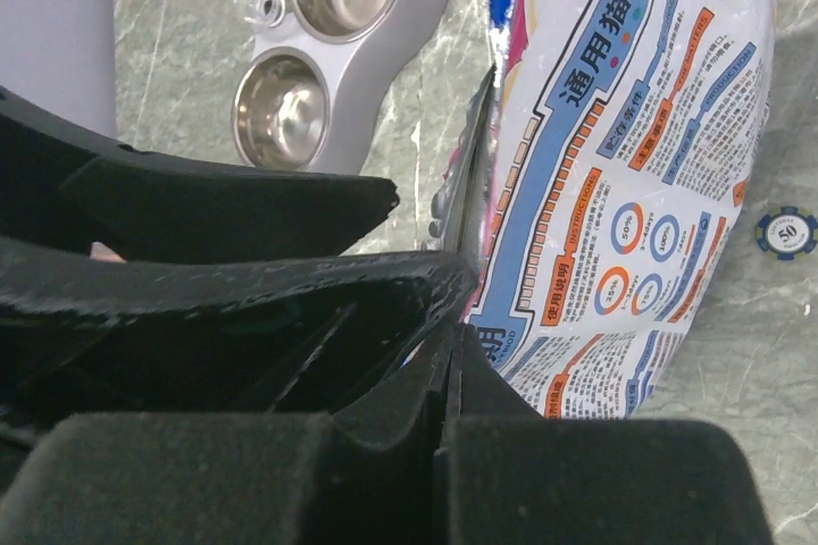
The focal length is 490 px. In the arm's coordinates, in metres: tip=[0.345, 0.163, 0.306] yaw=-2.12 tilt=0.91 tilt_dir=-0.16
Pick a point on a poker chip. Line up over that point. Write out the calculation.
Poker chip: at (787, 227)
Spot straight below the gripper: (519, 311)
Gap right in the picture ≈ 0.116 m
Gap up in the picture ≈ 0.040 m
Picture right, in the arm's axes = (cos(yaw), sin(yaw)) = (cos(-2.12), sin(-2.12)) = (-0.522, -0.853)
Picture up, in the arm's axes = (-sin(yaw), cos(yaw)) = (0.853, -0.522)
Move = gap right · picture right + gap up · picture up = 0.116 · (-0.522, -0.853) + 0.040 · (0.853, -0.522) = (-0.026, -0.120) m
Target = tip + move = (0.345, 0.163) + (-0.026, -0.120) = (0.319, 0.043) m
Length of the move = √((-0.026)² + (-0.120)²) = 0.123 m
Already lined up (within 0.02 m)? 0.123 ≥ 0.02, so no
